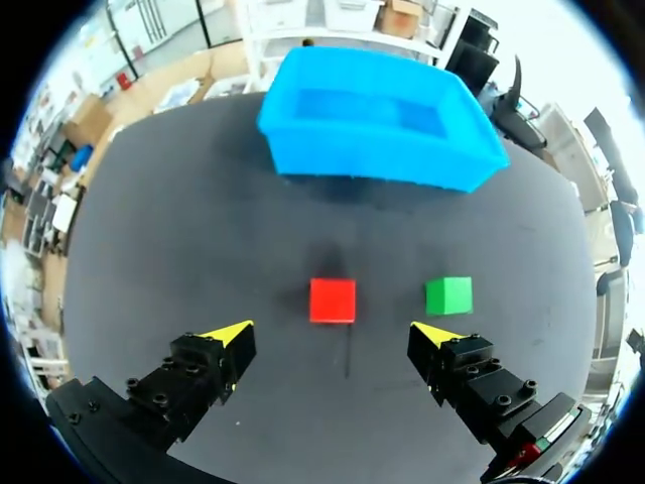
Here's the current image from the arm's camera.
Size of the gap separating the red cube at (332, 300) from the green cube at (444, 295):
68mm
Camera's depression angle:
73 deg
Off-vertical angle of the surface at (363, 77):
4 deg
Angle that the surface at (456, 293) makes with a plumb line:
90 deg
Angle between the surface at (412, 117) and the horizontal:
3 deg
